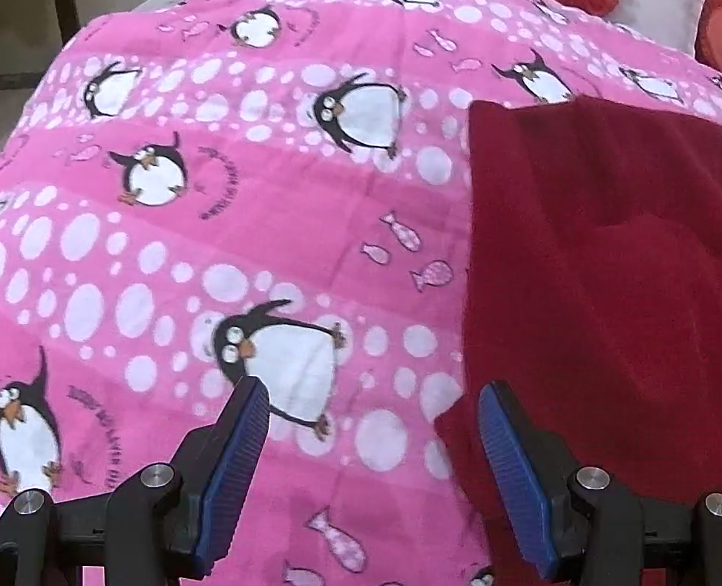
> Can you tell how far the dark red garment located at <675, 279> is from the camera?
~0.180 m.
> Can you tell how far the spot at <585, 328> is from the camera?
~0.162 m.
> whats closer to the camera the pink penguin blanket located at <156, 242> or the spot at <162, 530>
The spot at <162, 530>.
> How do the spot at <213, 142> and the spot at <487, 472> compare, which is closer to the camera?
The spot at <487, 472>.
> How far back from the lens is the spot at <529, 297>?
~0.171 m.
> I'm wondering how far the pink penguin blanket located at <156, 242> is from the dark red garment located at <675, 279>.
~0.240 m.
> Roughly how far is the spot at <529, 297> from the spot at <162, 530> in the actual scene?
~0.150 m.
